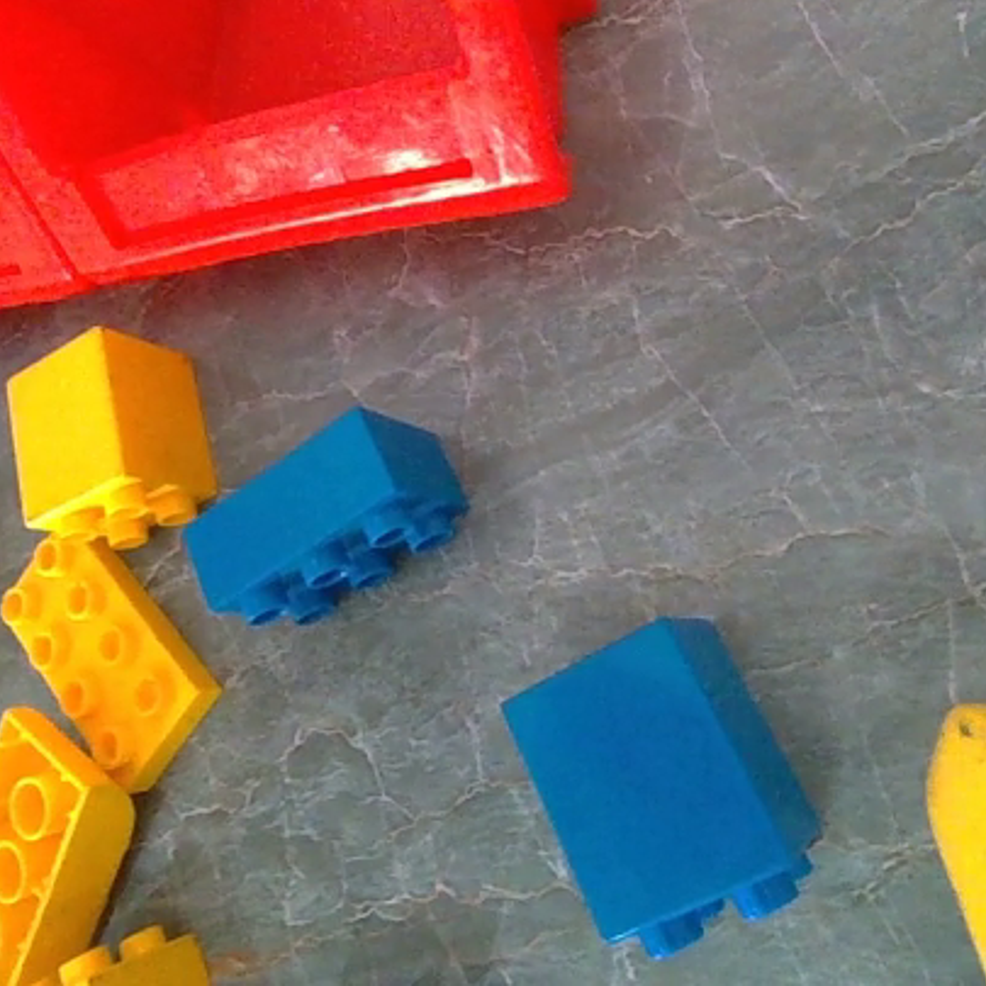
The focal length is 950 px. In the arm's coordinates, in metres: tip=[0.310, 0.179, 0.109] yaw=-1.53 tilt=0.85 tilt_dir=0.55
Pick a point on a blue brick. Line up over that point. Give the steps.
Blue brick: at (680, 814)
Where the gripper would land: (647, 715)
Error right in the image: about 0.003 m
Error up in the image: about -0.014 m
Image right, in the arm's axes = (cos(yaw), sin(yaw)) = (cos(-1.53), sin(-1.53)) = (0.041, -0.999)
Image up, in the arm's axes = (-sin(yaw), cos(yaw)) = (0.999, 0.041)
Move = error right * image right + error up * image up = 0.003 * (0.041, -0.999) + (-0.014) * (0.999, 0.041) = (-0.014, -0.004) m
Target = tip + move = (0.310, 0.179) + (-0.014, -0.004) = (0.296, 0.175) m
Distance to move = sqrt((-0.014)^2 + (-0.004)^2) = 0.015 m
Lined up already (within 0.02 m)? 0.015 < 0.02, so yes
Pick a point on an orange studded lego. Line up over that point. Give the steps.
Orange studded lego: at (118, 668)
Where the gripper would land: (647, 715)
Error right in the image: about -0.134 m
Error up in the image: about 0.005 m
Image right, in the arm's axes = (cos(yaw), sin(yaw)) = (cos(-1.53), sin(-1.53)) = (0.041, -0.999)
Image up, in the arm's axes = (-sin(yaw), cos(yaw)) = (0.999, 0.041)
Move = error right * image right + error up * image up = -0.134 * (0.041, -0.999) + 0.005 * (0.999, 0.041) = (0.000, 0.134) m
Target = tip + move = (0.310, 0.179) + (0.000, 0.134) = (0.310, 0.313) m
Distance to move = sqrt(0.000^2 + 0.134^2) = 0.134 m
Lined up already (within 0.02 m)? 0.134 >= 0.02, so no
